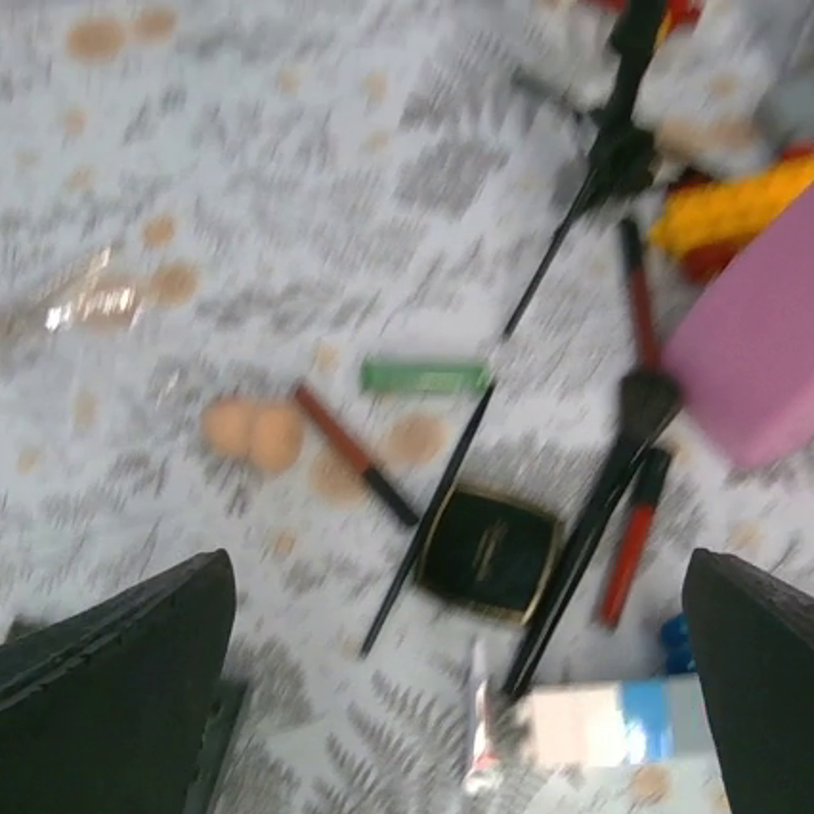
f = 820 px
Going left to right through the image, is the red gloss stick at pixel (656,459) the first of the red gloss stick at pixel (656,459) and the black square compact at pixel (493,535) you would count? No.
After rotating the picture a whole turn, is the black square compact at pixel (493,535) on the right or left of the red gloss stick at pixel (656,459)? Left.
